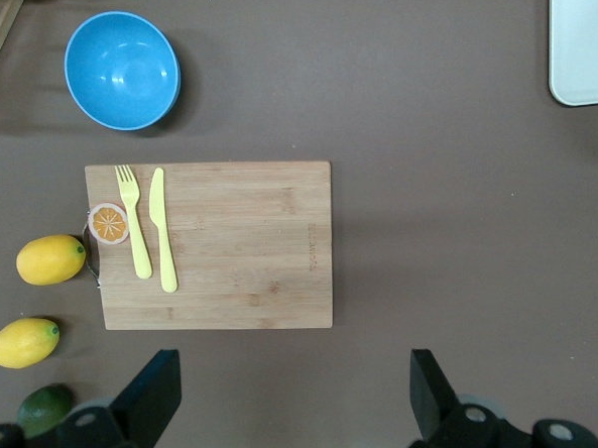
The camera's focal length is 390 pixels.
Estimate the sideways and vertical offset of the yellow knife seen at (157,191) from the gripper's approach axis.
21 centimetres left, then 6 centimetres up

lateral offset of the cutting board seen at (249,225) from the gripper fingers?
9 centimetres left

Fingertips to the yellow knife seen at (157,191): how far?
42 centimetres

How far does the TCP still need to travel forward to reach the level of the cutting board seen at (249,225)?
37 centimetres

